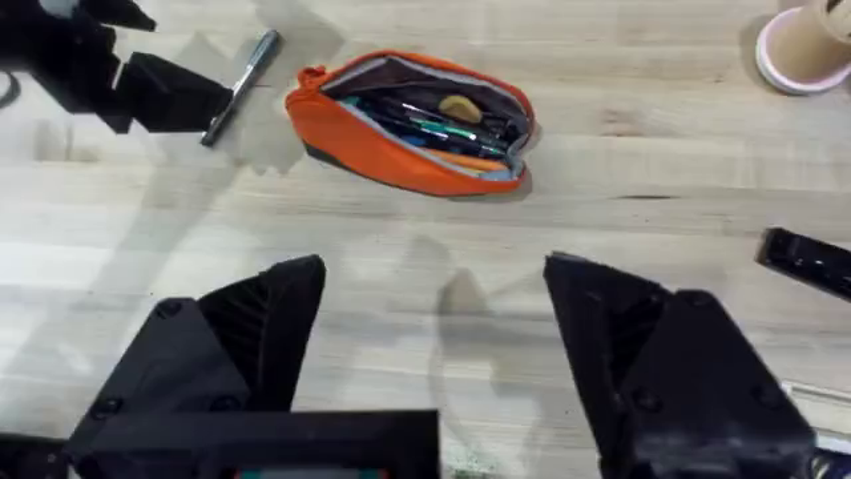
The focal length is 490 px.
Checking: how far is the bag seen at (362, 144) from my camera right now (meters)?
0.429

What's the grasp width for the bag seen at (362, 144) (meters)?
0.114

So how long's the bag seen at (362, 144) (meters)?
0.206

